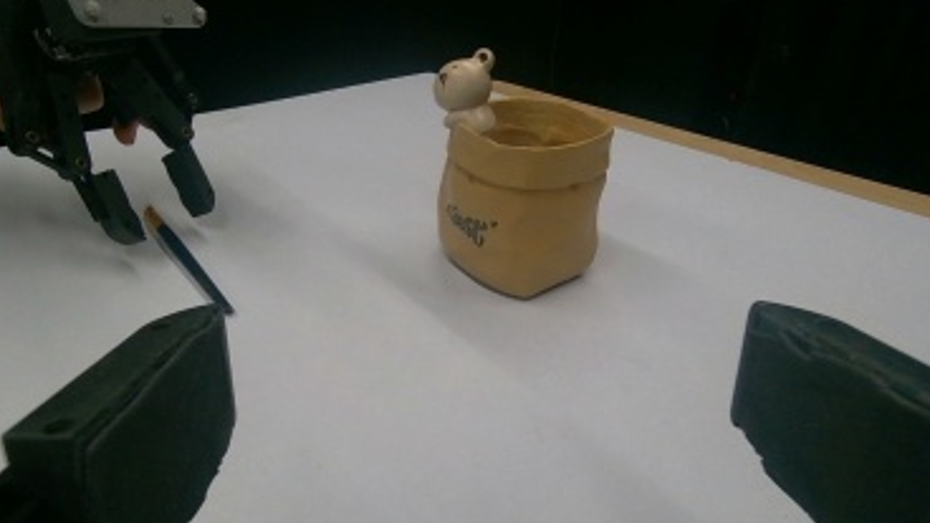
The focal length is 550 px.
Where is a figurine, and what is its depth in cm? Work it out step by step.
Pixel: (463, 79)
Opposite edges: (465, 59), (465, 125)
Apparent size = 125 - 59 = 66 px
True size: about 2.9 cm
Depth = focal length * true size / apparent size = 550 * 2.9 / 66 = 24.2 cm
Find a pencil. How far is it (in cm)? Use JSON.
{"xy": [170, 241], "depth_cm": 31.8}
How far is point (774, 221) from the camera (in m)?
0.337
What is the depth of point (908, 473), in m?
0.062
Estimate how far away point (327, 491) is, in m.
0.179
